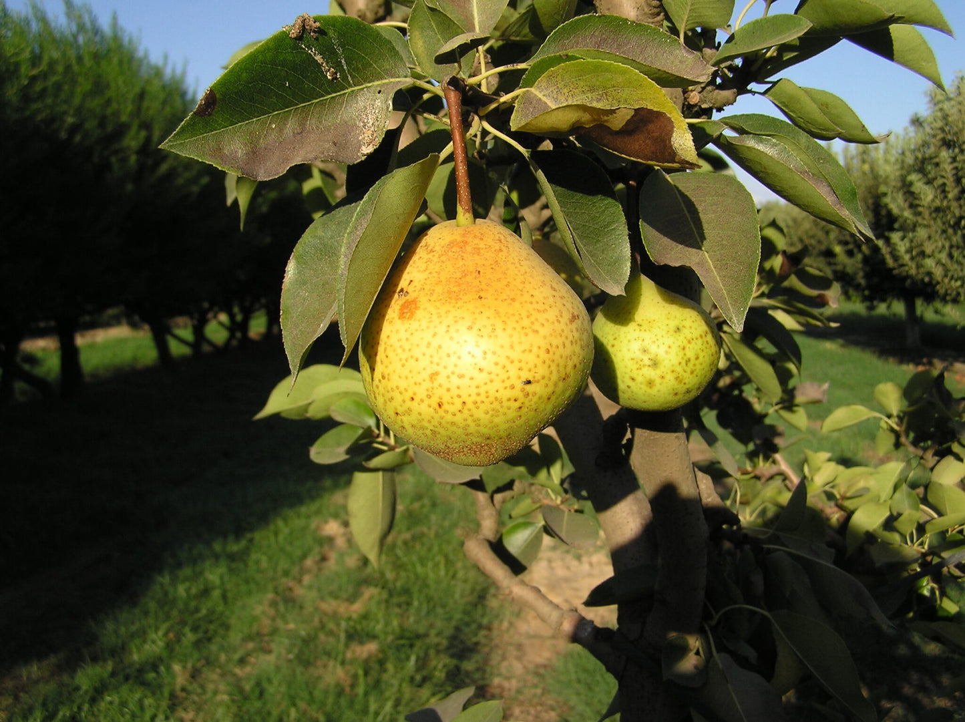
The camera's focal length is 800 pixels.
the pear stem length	4.9 cm
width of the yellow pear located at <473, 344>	7.7 cm
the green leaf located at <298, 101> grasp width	4.3 cm
